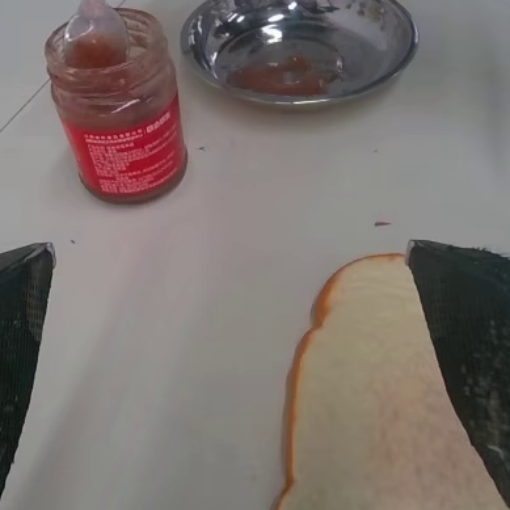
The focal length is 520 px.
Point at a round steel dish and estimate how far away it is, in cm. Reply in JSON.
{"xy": [355, 36], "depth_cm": 33.0}
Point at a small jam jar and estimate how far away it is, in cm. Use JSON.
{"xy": [117, 110], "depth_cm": 21.5}
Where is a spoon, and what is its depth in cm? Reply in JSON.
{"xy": [97, 33], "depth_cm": 21.3}
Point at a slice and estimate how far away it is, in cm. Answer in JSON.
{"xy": [379, 452], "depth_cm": 16.2}
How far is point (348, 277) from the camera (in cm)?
20.5
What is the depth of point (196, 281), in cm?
22.6
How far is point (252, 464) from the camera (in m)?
0.174
